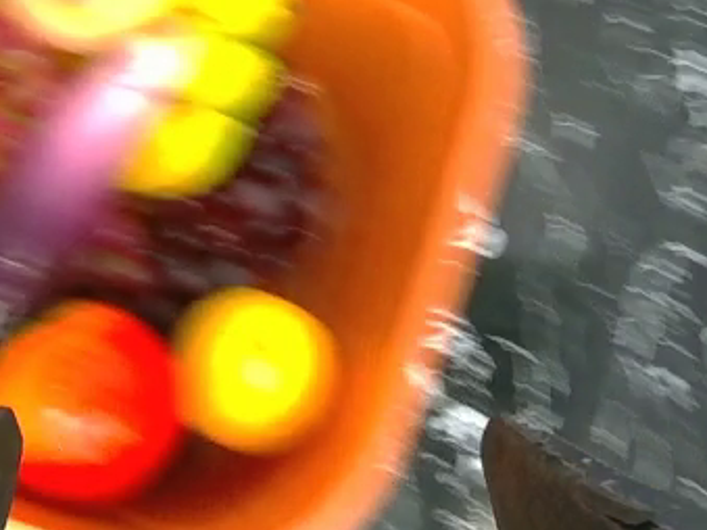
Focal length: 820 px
To centre the red-orange tomato-like fruit at (84, 378), which direction would be productive to pan, right or left?
A. left
B. right
-> A
If the gripper swept sideways toward the red-orange tomato-like fruit at (84, 378), which of its sides, right or left, would the gripper reach first, as seen from the camera?
A. left
B. right
-> B
